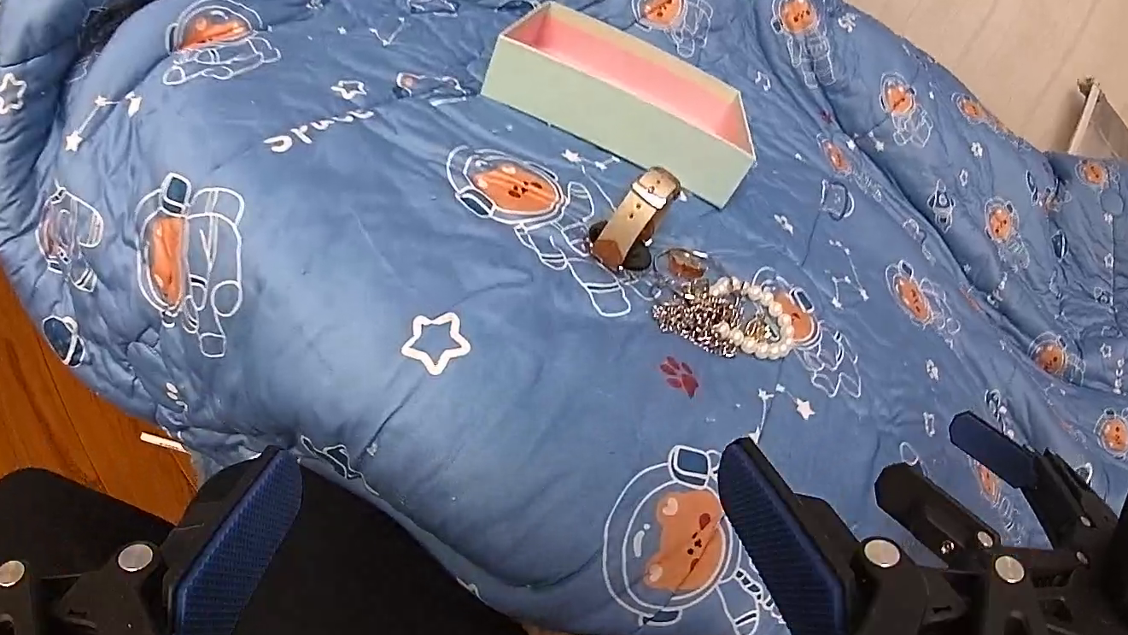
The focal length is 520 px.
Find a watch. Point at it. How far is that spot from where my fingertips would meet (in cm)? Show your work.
Where the fingertips would meet: at (509, 432), depth ≈ 13.1 cm
Watch: at (633, 223), depth ≈ 25.2 cm
Forward = object depth - fingertip depth = 25.2 - 13.1 = 12.1 cm
Right of the fingertips ≈ 6.1 cm
Down from the fingertips ≈ -7.0 cm
Total distance = sqrt(forward^2 + right^2 + down^2) = sqrt(12.1^2 + 6.1^2 + (-7.0)^2) = 15.3 cm
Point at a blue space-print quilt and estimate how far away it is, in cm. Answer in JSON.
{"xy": [263, 208], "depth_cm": 21.7}
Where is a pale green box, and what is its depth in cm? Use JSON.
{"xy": [566, 68], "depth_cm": 33.0}
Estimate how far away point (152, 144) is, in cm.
23.3
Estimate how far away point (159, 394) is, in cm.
27.0
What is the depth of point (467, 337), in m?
0.208
